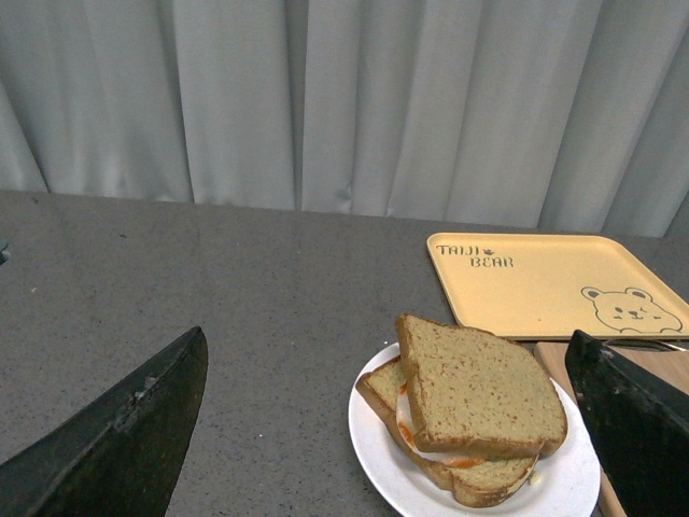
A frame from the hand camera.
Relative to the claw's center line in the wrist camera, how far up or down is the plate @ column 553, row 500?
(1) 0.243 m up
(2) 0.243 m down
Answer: (2)
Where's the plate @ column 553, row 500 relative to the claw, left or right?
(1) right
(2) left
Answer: (1)
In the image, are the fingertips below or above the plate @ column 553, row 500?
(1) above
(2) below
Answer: (1)
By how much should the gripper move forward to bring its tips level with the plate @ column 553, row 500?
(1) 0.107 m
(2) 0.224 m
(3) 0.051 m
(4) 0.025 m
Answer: (1)
